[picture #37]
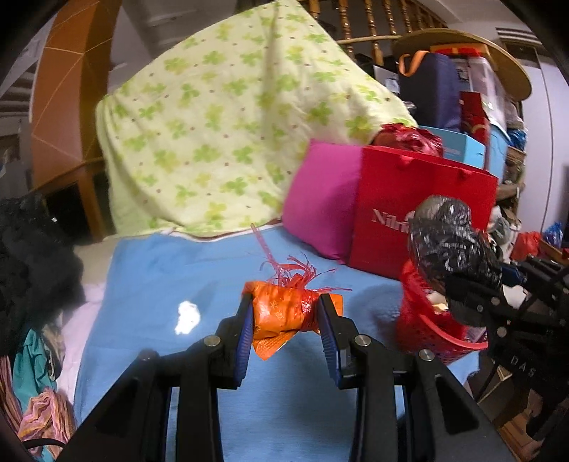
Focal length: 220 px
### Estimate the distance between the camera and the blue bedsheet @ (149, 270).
Roughly 612 mm.

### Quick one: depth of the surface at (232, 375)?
Roughly 63 mm.

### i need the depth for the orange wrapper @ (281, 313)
Roughly 111 mm.

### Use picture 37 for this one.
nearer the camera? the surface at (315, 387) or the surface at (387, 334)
The surface at (315, 387).

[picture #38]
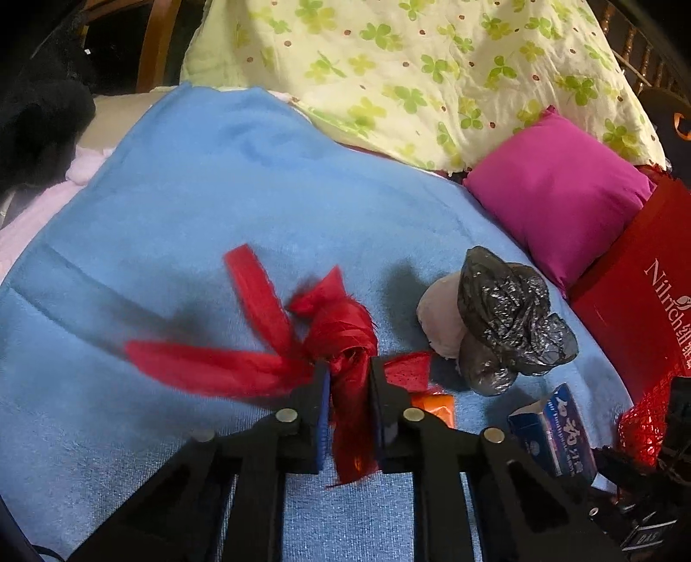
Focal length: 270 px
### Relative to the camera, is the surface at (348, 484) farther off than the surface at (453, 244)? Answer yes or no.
No.

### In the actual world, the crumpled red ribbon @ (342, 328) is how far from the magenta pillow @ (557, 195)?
Roughly 466 mm.

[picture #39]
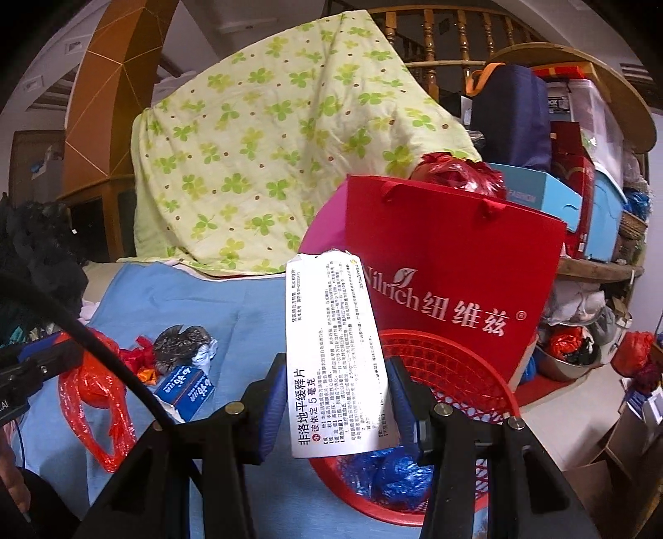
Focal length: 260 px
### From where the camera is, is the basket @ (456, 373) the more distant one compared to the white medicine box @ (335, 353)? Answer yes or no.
Yes.

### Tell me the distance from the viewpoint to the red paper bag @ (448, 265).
Roughly 298 mm.

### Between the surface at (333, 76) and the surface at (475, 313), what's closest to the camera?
The surface at (475, 313).

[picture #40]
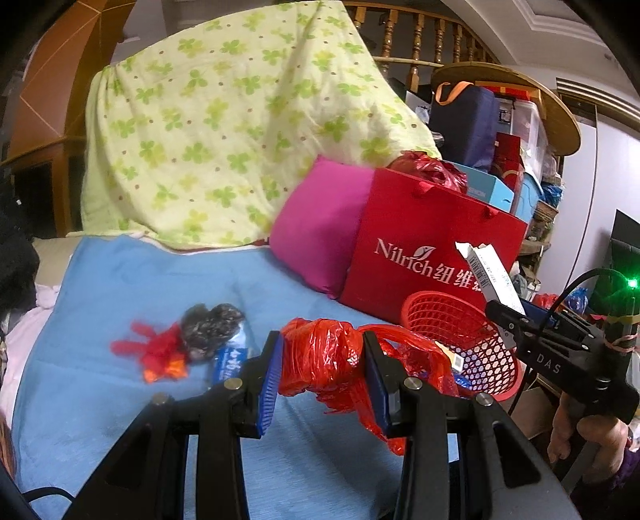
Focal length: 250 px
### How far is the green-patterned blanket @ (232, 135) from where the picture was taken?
Roughly 878 mm.

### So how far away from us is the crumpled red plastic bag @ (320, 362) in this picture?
Roughly 108 mm.

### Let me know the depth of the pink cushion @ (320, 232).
Roughly 607 mm.

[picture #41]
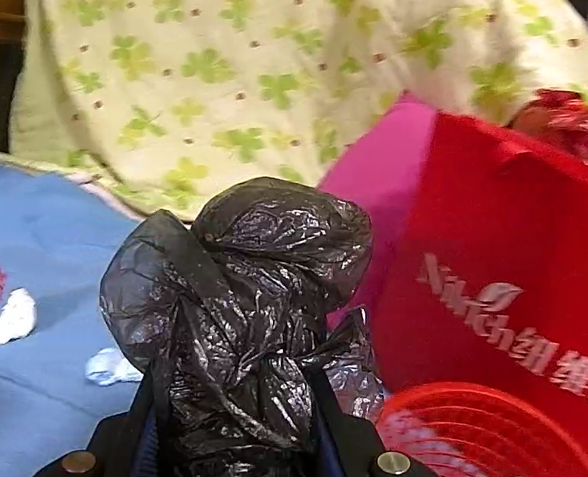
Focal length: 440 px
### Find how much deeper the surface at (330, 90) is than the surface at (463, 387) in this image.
Roughly 698 mm.

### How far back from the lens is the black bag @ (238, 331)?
Roughly 108 mm.

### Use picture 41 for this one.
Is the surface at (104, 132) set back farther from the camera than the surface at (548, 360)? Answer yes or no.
Yes.

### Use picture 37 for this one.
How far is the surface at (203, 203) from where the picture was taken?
Roughly 924 mm.

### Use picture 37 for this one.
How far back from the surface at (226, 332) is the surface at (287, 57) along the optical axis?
Roughly 646 mm.

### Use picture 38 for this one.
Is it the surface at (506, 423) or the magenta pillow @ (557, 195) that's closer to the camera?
The surface at (506, 423).

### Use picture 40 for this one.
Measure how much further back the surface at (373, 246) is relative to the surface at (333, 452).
Roughly 236 mm.

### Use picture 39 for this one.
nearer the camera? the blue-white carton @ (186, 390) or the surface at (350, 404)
The surface at (350, 404).

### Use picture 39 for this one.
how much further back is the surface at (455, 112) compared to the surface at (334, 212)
Roughly 416 mm.

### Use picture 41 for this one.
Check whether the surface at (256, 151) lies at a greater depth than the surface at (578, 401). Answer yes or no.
Yes.

